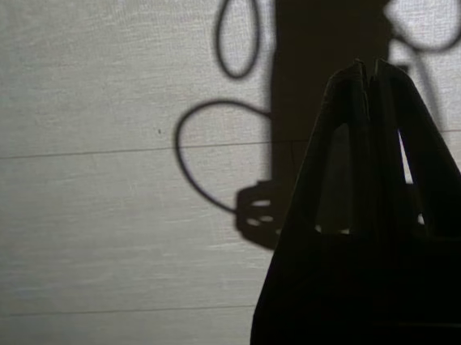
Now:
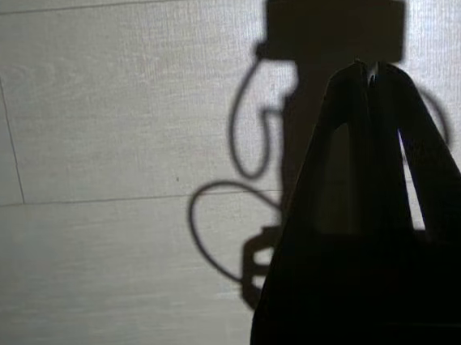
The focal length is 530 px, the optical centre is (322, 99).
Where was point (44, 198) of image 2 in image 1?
[14, 152]
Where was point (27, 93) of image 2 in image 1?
out of view
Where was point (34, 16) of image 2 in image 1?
out of view
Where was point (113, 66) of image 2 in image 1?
[74, 7]
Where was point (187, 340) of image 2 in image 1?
[182, 289]
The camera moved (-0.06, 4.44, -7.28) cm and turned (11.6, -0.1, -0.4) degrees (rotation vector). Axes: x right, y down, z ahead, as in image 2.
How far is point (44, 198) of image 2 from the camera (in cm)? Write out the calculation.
Same point in image 1: (14, 152)
Lens distortion: small
With the camera's turn undone = (14, 152) rotated by (-11.6, 0.1, 0.4) degrees = (2, 262)
Parallax in y = 262 - 198 = 64 px
Pixels from centre = 262 - 99 = 163 px
Depth = (focal length * move down - pixels from centre * move ahead) / parallax = (530 * 4.44 - 163 * (-7.28)) / 64 = (2353.2 - (-1186.64)) / 64 = 3539.84 / 64 = 55.3 cm
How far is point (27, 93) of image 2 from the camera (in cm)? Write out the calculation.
Same point in image 1: out of view, so can't triangulate
Depth by eye ~ 53.2 cm
